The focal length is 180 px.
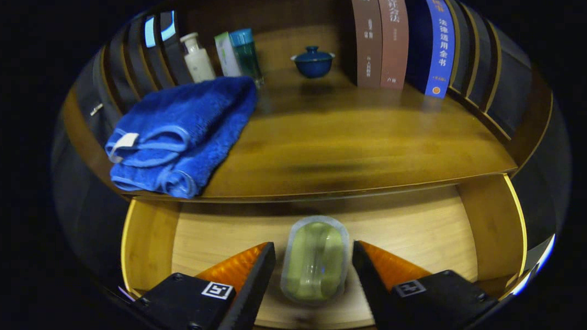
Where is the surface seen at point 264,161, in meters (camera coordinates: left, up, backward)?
(0.025, 0.003, -0.153)

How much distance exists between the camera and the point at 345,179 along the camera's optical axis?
0.411 ft

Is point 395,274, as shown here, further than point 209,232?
No

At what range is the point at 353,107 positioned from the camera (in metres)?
0.191

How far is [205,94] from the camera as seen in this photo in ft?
0.505

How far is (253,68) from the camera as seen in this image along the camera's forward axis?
26.1cm

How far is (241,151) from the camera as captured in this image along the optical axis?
16.9cm

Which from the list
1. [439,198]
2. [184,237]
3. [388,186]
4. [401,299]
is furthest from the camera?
[184,237]

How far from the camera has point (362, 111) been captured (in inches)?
7.22

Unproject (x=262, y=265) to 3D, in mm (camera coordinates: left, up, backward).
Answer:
(23, -75, -101)

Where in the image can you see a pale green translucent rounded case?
[315, 261]

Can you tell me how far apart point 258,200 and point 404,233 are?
6.89 inches

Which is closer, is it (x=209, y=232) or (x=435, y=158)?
(x=435, y=158)

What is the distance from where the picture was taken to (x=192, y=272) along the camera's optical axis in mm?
183

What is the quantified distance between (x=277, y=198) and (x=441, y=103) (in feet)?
0.878

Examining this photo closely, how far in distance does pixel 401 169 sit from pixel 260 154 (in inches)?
4.71

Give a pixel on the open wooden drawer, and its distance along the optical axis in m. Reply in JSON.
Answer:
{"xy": [430, 233], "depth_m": 0.159}

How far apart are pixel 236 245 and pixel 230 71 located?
1.057ft

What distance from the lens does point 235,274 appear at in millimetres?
85
